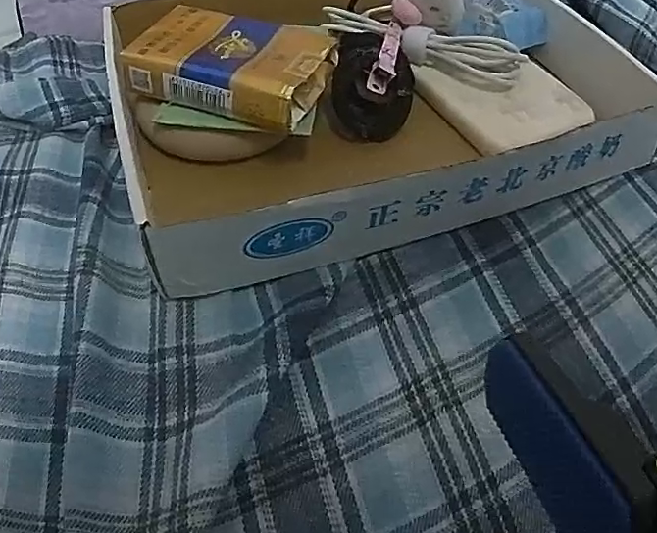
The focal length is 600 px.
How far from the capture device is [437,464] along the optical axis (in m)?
0.175

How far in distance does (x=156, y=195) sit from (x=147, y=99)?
1.89 inches

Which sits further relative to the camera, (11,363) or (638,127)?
(638,127)

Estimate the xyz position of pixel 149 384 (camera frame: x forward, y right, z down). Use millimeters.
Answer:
(193, -58, 41)

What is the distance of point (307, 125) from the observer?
249 mm

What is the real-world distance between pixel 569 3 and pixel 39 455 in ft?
1.268

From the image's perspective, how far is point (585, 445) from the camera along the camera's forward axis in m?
0.084

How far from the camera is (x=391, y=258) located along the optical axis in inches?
9.23

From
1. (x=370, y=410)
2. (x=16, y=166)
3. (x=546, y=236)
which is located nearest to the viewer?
(x=370, y=410)

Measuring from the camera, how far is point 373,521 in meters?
0.163

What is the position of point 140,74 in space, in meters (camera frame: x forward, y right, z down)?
(0.248, -0.082, -0.084)

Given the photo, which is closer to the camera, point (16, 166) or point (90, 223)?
point (90, 223)

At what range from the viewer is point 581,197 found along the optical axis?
0.839 feet

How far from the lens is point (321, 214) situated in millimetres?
201

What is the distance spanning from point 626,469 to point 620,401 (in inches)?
4.82

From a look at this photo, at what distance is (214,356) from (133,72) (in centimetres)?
13.5

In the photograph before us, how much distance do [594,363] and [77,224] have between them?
21.4cm

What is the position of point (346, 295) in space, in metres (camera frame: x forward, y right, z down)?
(0.222, 0.007, 0.011)

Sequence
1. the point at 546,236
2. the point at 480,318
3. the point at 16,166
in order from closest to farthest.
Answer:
the point at 480,318 < the point at 546,236 < the point at 16,166

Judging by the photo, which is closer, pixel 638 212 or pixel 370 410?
pixel 370 410

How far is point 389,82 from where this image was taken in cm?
26.9

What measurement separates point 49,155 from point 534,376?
0.253 m

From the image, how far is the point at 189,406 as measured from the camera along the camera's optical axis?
0.614 feet
